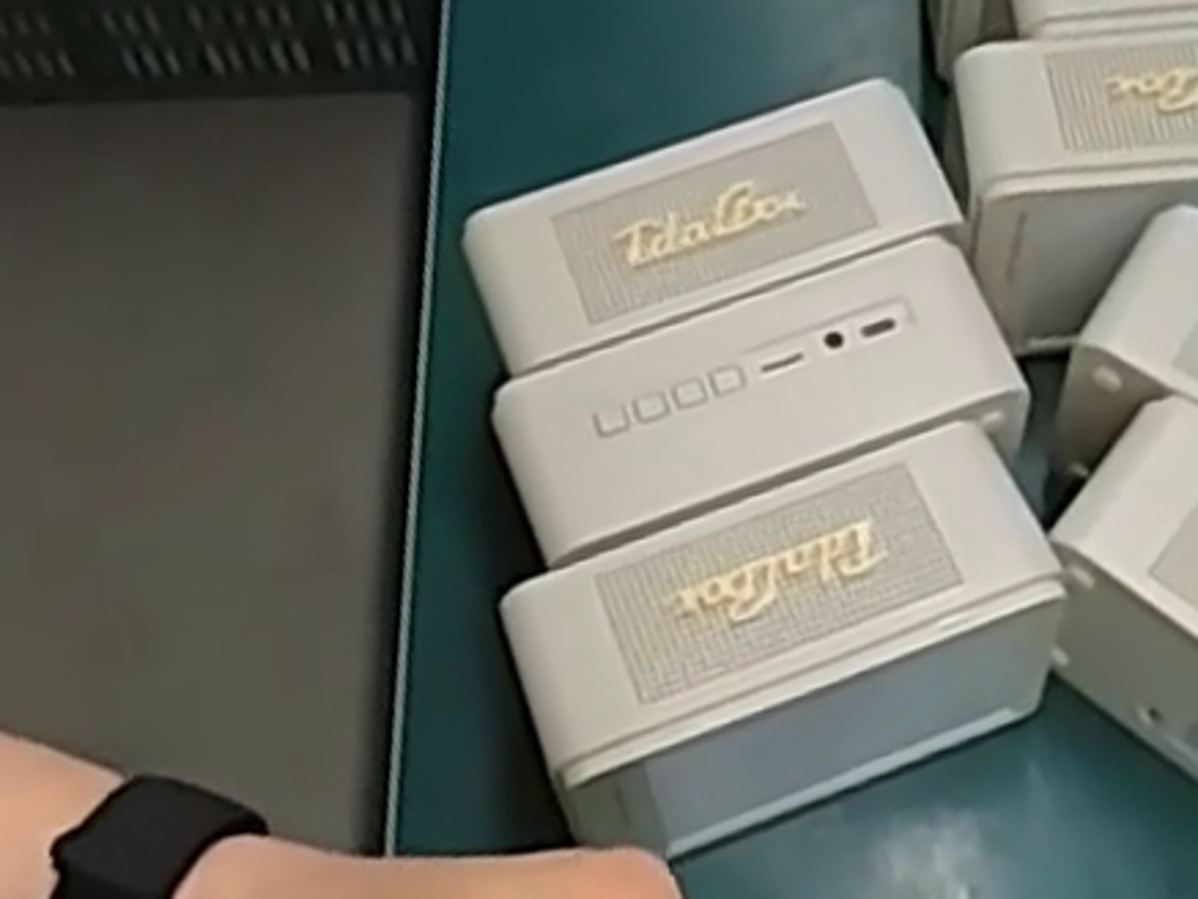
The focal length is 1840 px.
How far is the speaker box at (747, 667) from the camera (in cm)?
50.2
